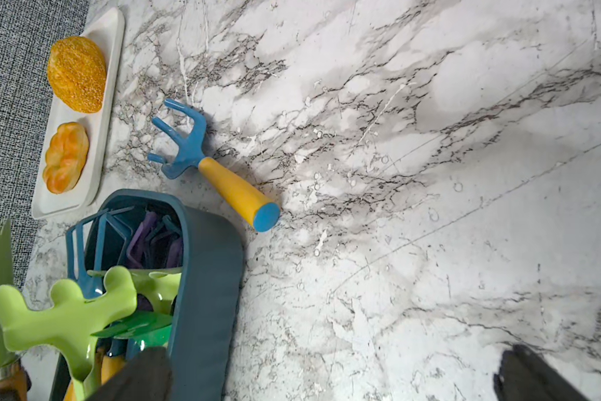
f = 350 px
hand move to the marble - Right 4 in, up 2 in, forward 6 in
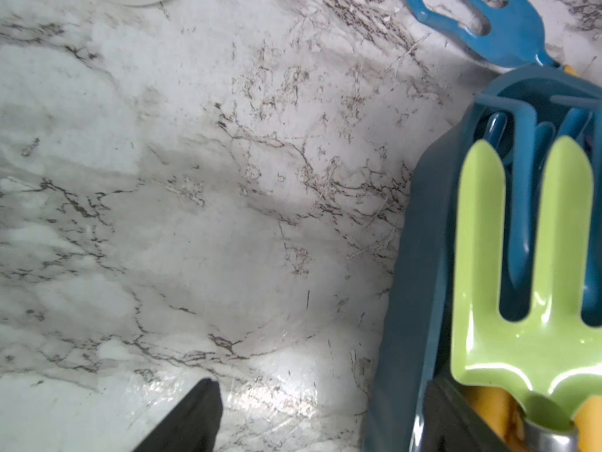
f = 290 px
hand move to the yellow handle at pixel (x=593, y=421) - Right 5 in, down 1 in, forward 1 in
